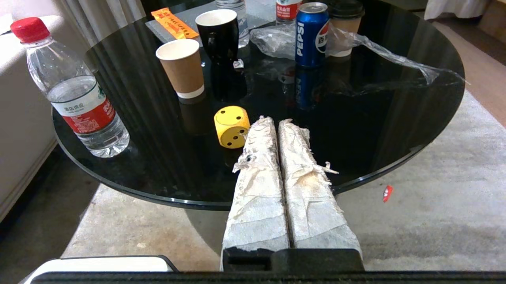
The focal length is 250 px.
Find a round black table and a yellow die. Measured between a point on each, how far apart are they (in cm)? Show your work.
Round black table: at (395, 130), depth ≈ 40.4 cm
Yellow die: at (232, 126), depth ≈ 36.9 cm
Difference in the image plane ≈ 25.8 cm
Depth difference = 40.4 - 36.9 = 3.5 cm
Distance = √(difference in the image plane² + depth difference²) = √(25.8² + 3.5²) = 26.0 cm
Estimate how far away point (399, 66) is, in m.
0.521
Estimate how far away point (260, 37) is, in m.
0.586
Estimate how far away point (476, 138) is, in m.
0.914
